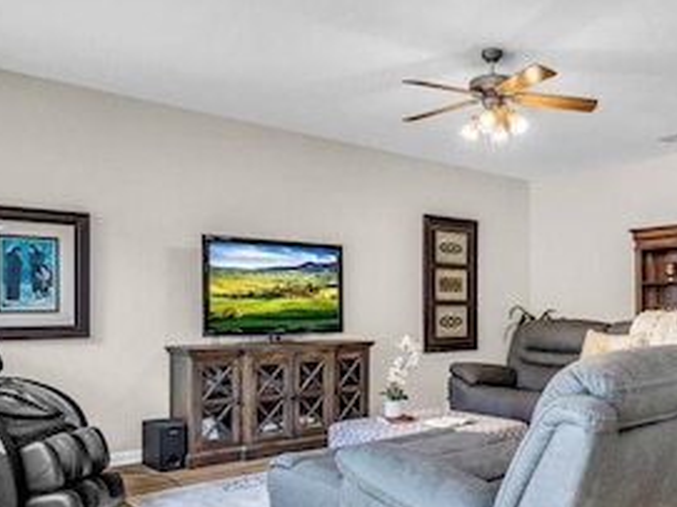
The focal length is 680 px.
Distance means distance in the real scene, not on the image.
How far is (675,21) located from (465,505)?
9.00 feet

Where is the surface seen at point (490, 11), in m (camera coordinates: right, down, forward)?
(0.75, -1.14, 3.28)

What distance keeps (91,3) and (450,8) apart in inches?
65.8

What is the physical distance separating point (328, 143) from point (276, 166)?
54 cm

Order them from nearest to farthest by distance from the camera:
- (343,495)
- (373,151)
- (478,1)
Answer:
1. (343,495)
2. (478,1)
3. (373,151)

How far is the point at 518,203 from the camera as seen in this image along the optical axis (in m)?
7.18

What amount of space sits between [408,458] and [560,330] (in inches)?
145

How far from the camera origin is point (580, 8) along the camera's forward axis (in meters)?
3.20

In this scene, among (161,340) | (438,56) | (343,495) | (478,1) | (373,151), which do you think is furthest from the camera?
(373,151)

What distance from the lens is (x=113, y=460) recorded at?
15.4 feet

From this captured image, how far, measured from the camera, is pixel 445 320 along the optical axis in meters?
6.45

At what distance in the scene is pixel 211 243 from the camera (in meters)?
5.11

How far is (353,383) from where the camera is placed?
5.27 m

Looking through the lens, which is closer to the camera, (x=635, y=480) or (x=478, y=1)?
(x=635, y=480)

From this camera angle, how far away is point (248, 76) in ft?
14.5

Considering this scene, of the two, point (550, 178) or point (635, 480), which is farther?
point (550, 178)

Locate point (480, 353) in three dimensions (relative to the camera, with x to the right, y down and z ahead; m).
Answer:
(1.47, 1.02, 6.70)

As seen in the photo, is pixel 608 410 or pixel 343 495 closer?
pixel 608 410

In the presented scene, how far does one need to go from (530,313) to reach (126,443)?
13.8 ft

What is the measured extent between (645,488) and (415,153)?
15.8 feet

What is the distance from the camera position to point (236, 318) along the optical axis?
5174mm

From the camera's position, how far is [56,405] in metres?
3.87

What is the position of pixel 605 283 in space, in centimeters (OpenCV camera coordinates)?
(268, 30, 641)
